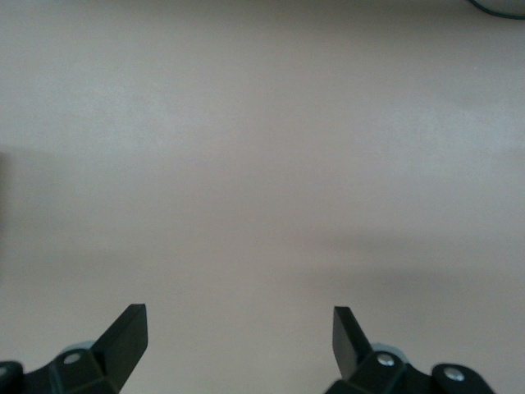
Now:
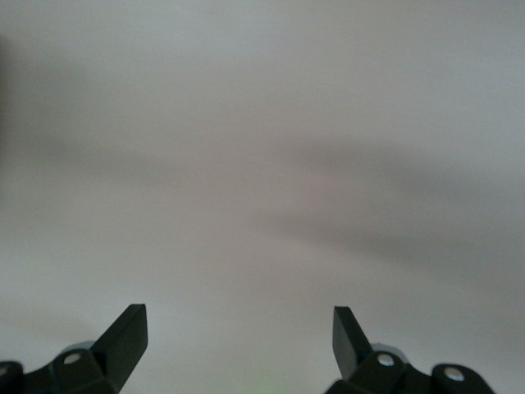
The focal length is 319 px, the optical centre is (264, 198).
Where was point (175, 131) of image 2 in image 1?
[130, 205]
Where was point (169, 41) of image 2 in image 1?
[119, 147]
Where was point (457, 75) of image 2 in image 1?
[303, 138]
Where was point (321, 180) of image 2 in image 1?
[237, 219]
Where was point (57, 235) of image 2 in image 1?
[41, 305]
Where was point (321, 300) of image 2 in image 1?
[260, 315]
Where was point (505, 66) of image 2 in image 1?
[328, 128]
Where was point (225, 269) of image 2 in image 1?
[181, 305]
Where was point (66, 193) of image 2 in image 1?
[49, 267]
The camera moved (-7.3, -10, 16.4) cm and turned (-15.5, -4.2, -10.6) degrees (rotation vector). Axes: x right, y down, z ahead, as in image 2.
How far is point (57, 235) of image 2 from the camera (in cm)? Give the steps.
In image 1: (41, 305)
Lens distortion: small
Corrected for the turn = (41, 305) rotated by (15.5, 4.2, 10.6) degrees = (74, 176)
Parallax in y = 176 − 235 = -59 px
Pixels from centre = 176 − 198 = -22 px
Depth = (focal length × move down − pixels from centre × move ahead) / parallax = (319 × (-10) − (-22) × 16.4) / (-59) = (-3190 − (-360.8)) / (-59) = -2829.2 / (-59) = 48.0 cm
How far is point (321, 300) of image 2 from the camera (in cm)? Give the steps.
In image 1: (260, 315)
Lens distortion: small
Corrected for the turn = (260, 315) rotated by (15.5, 4.2, 10.6) degrees = (270, 224)
Parallax in y = 224 − 300 = -76 px
Pixels from centre = 224 − 198 = 26 px
Depth = (focal length × move down − pixels from centre × move ahead) / parallax = (319 × (-10) − 26 × 16.4) / (-76) = (-3190 − 426.4) / (-76) = -3616.4 / (-76) = 47.6 cm
